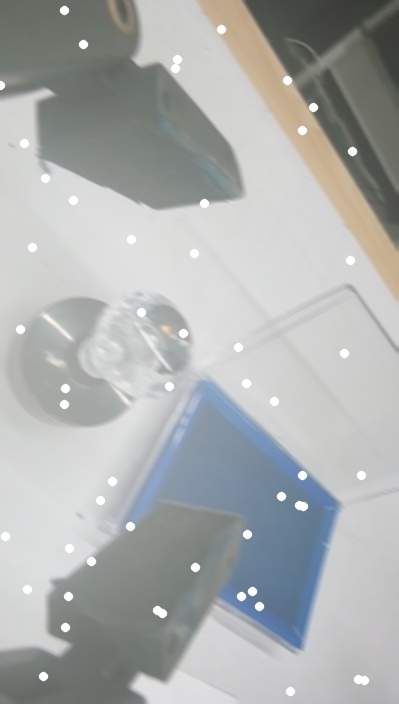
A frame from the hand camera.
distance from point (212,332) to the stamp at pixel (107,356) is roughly 12.0 centimetres
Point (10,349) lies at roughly 16.4 centimetres from the camera.
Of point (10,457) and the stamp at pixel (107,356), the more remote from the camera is point (10,457).
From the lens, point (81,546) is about 17.3 centimetres away.
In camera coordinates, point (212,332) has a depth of 23.9 centimetres.
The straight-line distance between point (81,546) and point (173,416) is 6.8 centimetres.
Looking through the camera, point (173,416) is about 19.8 centimetres away.
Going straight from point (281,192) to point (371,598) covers 30.6 centimetres.
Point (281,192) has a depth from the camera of 30.7 centimetres.
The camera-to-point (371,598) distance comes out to 29.9 centimetres.
